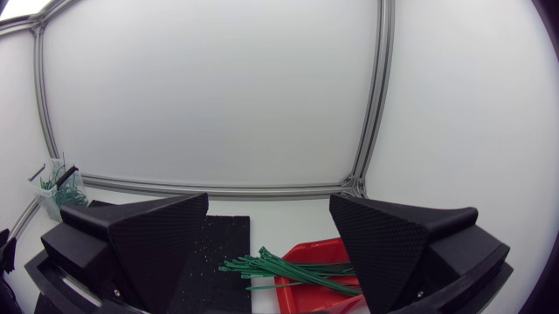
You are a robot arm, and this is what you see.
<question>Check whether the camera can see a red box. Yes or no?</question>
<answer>yes</answer>
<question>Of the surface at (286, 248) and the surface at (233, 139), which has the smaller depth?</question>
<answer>the surface at (286, 248)</answer>
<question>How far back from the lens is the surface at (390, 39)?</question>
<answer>42.6 cm</answer>
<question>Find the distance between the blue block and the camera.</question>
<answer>This image doesn't seem to have a blue block in it.</answer>
